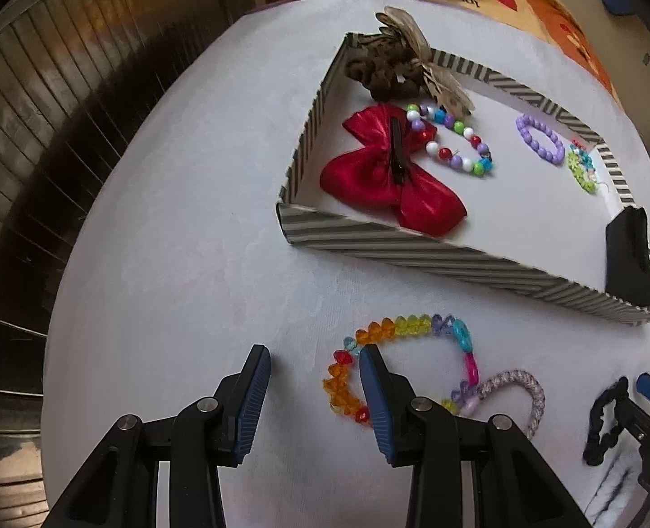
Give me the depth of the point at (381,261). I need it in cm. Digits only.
14.3
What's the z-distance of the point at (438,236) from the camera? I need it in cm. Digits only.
14.6
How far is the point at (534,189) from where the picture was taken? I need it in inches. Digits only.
6.8
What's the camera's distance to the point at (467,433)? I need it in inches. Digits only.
2.5
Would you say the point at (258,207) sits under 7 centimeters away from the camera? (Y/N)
N.
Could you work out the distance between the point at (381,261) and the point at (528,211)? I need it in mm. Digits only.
130
